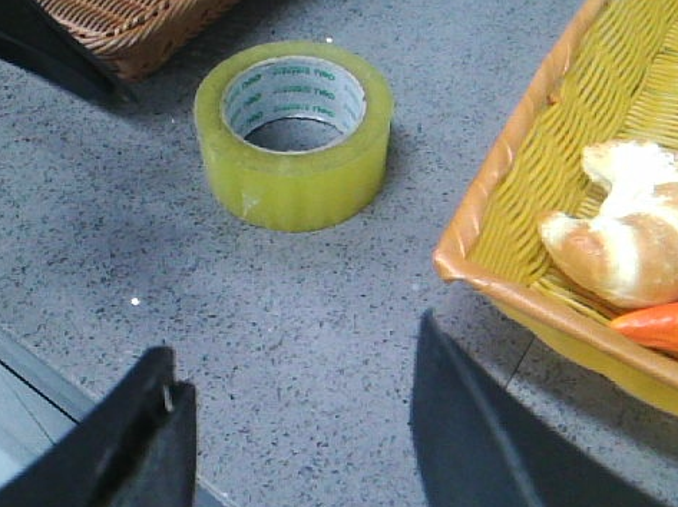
To be in the horizontal centre of the wrist-camera image, the bread roll would need to be nudged to the left.
The translation of the bread roll @ (664, 241) that puts it where the tape @ (281, 191) is, in camera coordinates, is 17 centimeters left, 2 centimeters up and 6 centimeters forward.
